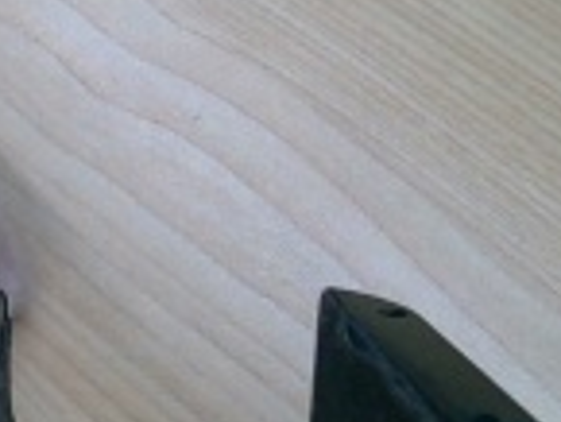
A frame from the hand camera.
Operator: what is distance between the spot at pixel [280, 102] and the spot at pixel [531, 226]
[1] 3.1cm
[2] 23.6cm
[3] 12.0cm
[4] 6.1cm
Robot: [4] 6.1cm
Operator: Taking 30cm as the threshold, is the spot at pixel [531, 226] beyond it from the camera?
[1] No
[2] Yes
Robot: [1] No
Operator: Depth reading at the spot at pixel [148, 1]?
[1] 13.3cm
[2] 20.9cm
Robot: [2] 20.9cm
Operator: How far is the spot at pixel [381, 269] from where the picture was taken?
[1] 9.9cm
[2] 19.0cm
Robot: [2] 19.0cm
